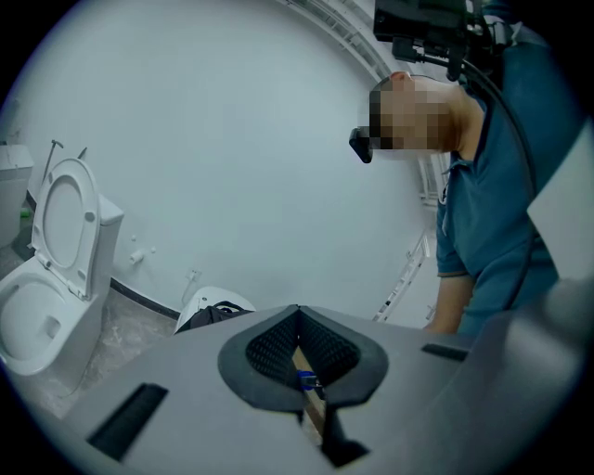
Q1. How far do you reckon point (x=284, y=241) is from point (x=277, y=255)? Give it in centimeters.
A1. 10.8 centimeters

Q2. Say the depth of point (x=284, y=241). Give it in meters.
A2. 0.951 meters

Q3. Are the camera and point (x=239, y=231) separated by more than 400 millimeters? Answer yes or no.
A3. yes

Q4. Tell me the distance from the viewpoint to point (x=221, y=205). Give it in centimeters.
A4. 72.7 centimeters

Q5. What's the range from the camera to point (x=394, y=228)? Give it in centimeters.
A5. 149.1 centimeters

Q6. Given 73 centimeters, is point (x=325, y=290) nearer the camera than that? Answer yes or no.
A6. no

